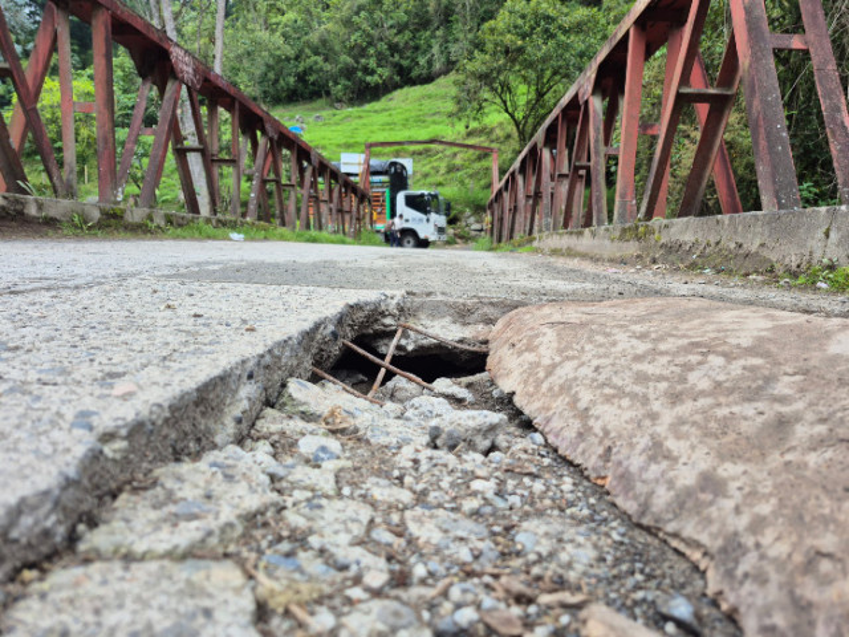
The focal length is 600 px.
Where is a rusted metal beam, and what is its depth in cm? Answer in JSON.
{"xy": [629, 128], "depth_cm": 426.3}
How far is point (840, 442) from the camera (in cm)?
141.2
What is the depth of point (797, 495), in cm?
136.4
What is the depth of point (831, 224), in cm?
257.5
